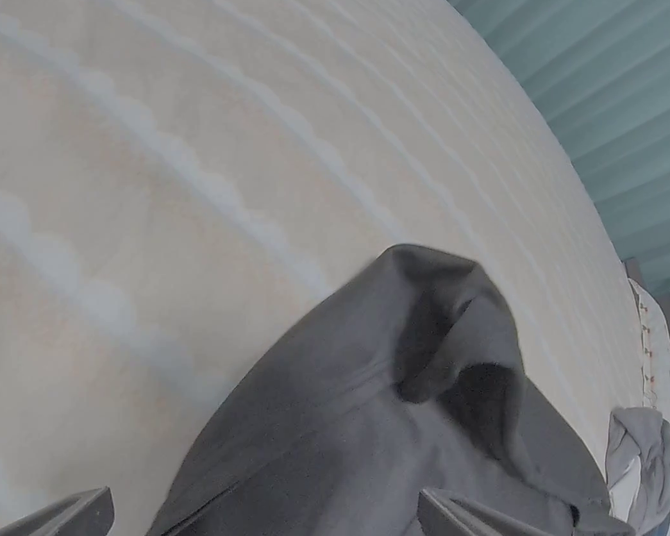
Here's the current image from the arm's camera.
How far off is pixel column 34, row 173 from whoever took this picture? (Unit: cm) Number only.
10.2
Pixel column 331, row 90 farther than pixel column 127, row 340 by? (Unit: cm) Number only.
13.8
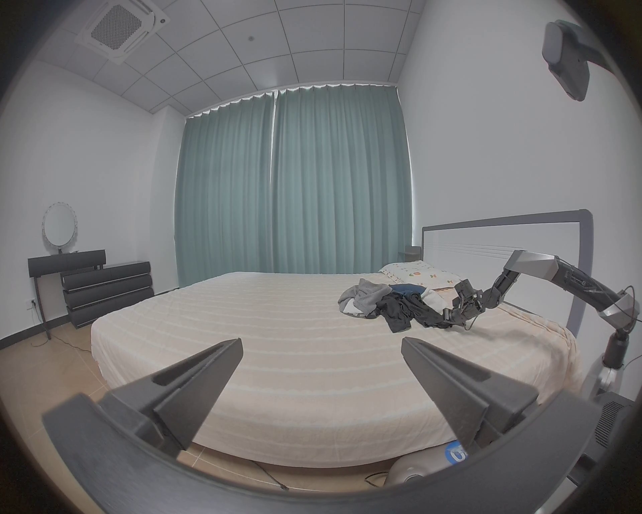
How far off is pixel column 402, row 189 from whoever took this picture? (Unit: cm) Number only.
186.2
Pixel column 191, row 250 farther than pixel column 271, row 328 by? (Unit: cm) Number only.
155.9
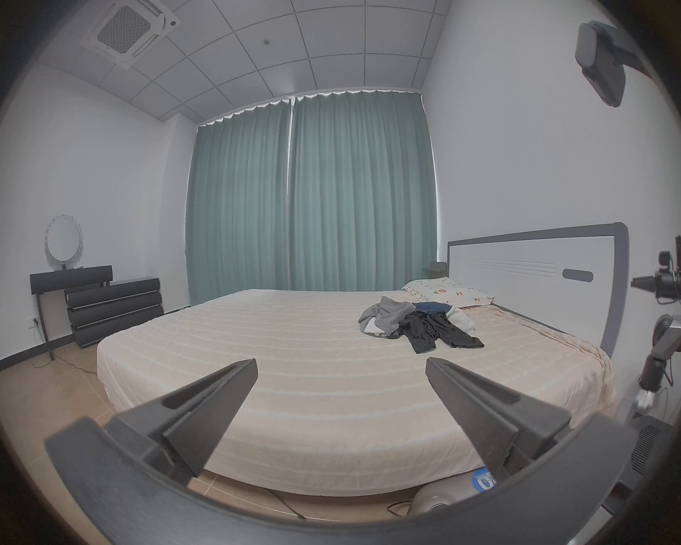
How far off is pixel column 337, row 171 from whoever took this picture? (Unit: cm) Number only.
191.1
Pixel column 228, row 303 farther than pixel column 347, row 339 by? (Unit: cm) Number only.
49.2
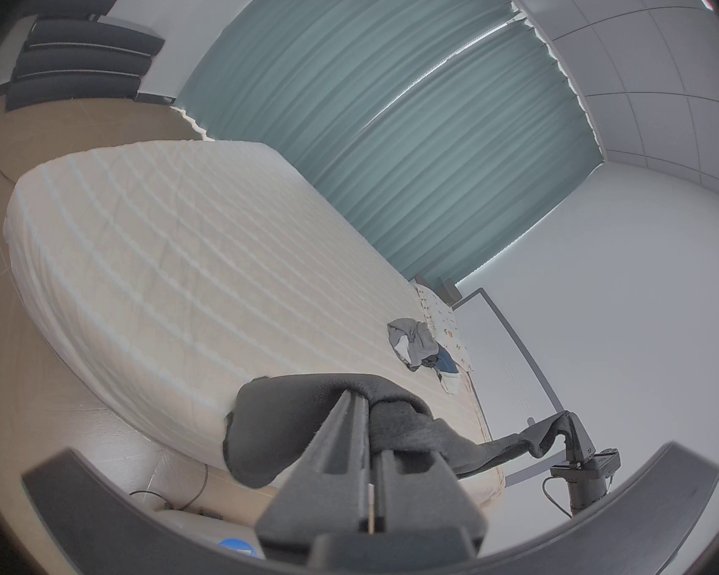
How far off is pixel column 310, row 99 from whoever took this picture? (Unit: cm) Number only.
132.9
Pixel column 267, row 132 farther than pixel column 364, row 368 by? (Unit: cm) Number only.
81.8
